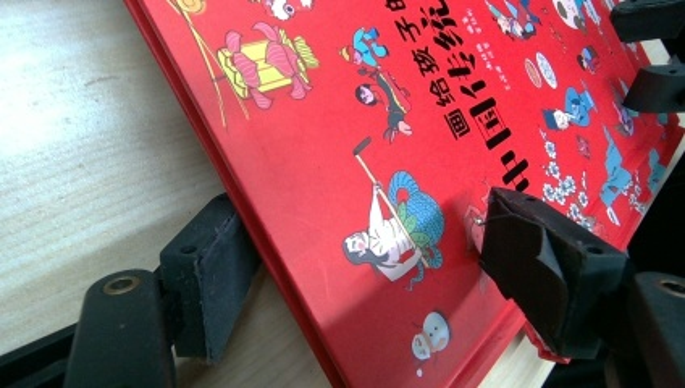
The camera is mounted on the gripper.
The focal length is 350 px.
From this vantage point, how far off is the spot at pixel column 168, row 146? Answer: 107 millimetres.
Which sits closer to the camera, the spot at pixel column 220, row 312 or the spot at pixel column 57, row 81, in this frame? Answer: The spot at pixel column 220, row 312.
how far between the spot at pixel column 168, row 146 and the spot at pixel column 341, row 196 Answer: 58 millimetres.
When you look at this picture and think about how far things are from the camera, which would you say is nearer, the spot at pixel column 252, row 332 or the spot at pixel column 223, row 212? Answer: The spot at pixel column 223, row 212.
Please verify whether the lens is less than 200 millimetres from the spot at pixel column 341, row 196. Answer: Yes.
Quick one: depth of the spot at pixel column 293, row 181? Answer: 83 millimetres.
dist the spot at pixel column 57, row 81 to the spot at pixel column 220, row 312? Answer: 82 millimetres.
